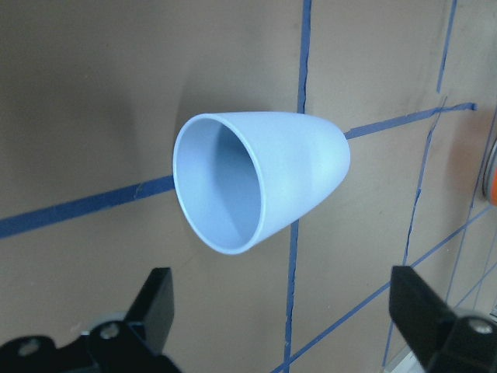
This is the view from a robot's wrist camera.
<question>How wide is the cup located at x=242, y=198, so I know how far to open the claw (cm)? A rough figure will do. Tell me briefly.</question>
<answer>The physical width of the cup located at x=242, y=198 comes out to 7 cm.</answer>
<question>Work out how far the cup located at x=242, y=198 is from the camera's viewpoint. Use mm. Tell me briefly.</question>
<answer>Seen from the camera, the cup located at x=242, y=198 lies at a depth of 245 mm.</answer>
